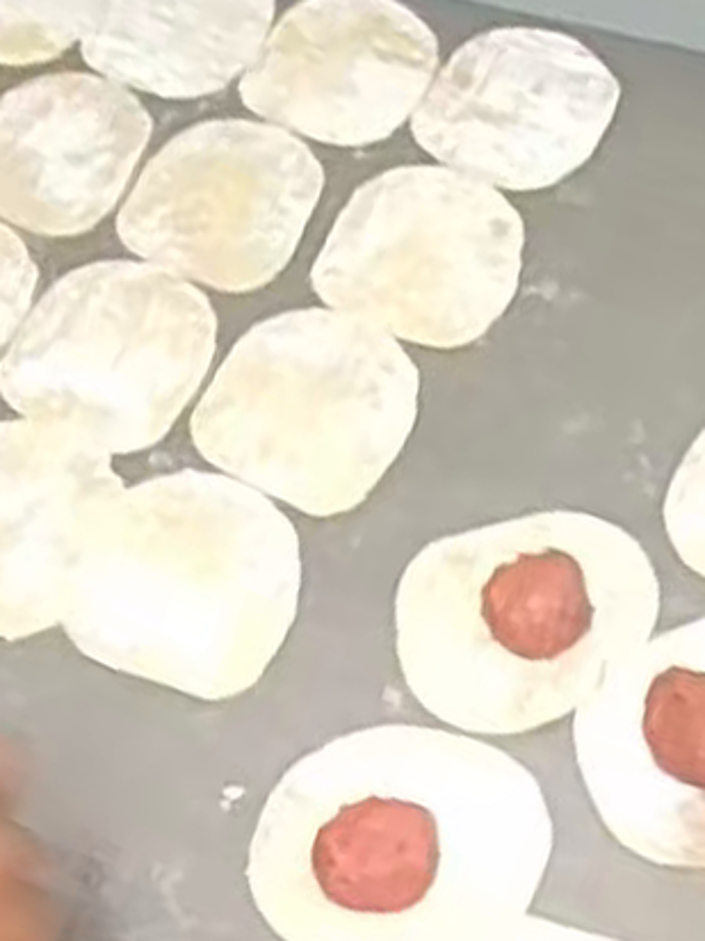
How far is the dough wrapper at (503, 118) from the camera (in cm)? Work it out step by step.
Endpoints: (446, 59), (596, 150)
Physical size ~ 7.1 cm
Size in the image = sqrt((596 - 446)**2 + (150 - 59)**2) = 175 px
Focal length ~ 1790 px
Depth = focal length * physical size / size in the image = 1790 * 7.1 / 175 = 72.6 cm
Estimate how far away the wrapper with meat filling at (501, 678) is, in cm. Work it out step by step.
Endpoints: (394, 616), (658, 616)
Physical size ~ 8.5 cm
Size in the image = 658 - 394 = 264 px
Depth = focal length * physical size / size in the image = 1790 * 8.5 / 264 = 57.6 cm
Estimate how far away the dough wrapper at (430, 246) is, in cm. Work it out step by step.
Endpoints: (339, 212), (516, 294)
Physical size ~ 7.4 cm
Size in the image = sqrt((516 - 339)**2 + (294 - 212)**2) = 195 px
Depth = focal length * physical size / size in the image = 1790 * 7.4 / 195 = 67.9 cm
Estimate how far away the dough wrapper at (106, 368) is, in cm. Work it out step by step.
Endpoints: (159, 267), (66, 420)
Physical size ~ 6.6 cm
Size in the image = sqrt((159 - 66)**2 + (420 - 267)**2) = 179 px
Depth = focal length * physical size / size in the image = 1790 * 6.6 / 179 = 66.0 cm
